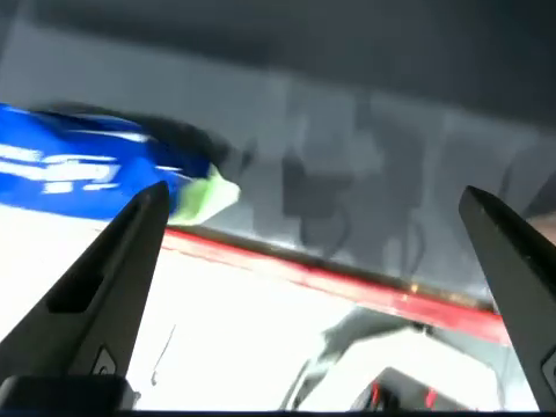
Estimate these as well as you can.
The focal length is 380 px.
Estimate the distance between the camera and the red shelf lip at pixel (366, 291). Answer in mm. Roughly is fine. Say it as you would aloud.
Two hundred seventy-seven millimetres
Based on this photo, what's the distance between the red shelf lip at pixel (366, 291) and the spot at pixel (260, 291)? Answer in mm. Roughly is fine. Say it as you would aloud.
Eighty-two millimetres
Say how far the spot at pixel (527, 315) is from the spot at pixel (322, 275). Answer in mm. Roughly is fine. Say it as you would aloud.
One hundred ninety millimetres
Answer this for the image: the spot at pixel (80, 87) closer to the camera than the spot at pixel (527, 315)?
No
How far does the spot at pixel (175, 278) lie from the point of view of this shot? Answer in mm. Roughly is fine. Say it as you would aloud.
Three hundred eleven millimetres
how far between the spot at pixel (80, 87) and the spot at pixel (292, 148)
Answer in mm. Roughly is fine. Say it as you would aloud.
One hundred seventy-four millimetres
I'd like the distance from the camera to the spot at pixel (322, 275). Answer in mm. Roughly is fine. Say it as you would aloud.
Two hundred eighty millimetres
